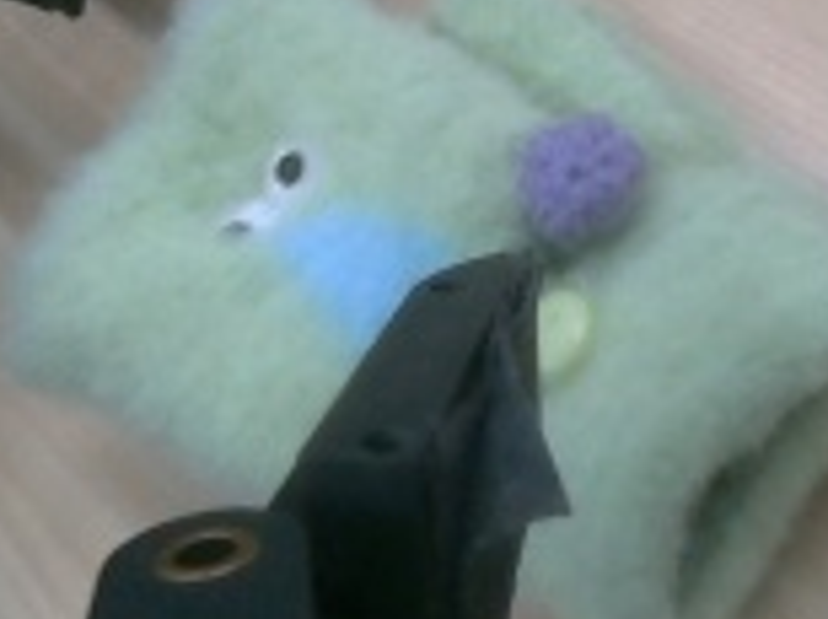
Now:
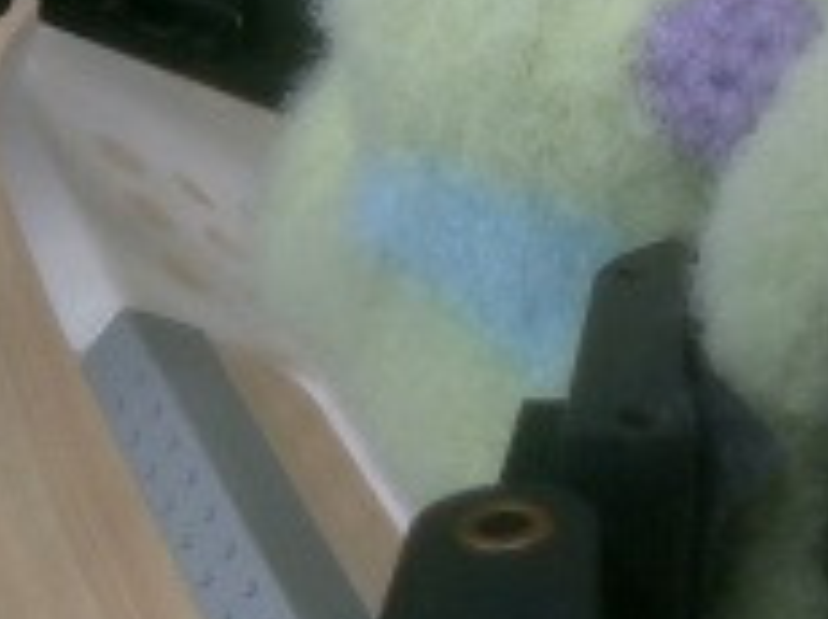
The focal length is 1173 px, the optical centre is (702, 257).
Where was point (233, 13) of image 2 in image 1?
moved
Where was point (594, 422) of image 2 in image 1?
on the gripper
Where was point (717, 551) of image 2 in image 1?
on the gripper
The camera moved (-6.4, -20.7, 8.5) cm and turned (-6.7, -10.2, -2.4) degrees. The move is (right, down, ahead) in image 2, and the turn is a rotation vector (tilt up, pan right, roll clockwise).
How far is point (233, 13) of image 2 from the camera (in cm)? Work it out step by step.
Same point in image 1: it moved, so can't triangulate
Depth ~ 13.1 cm
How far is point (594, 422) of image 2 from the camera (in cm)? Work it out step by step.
Same point in image 1: it moves with the camera, so can't triangulate
Depth ~ 7.1 cm
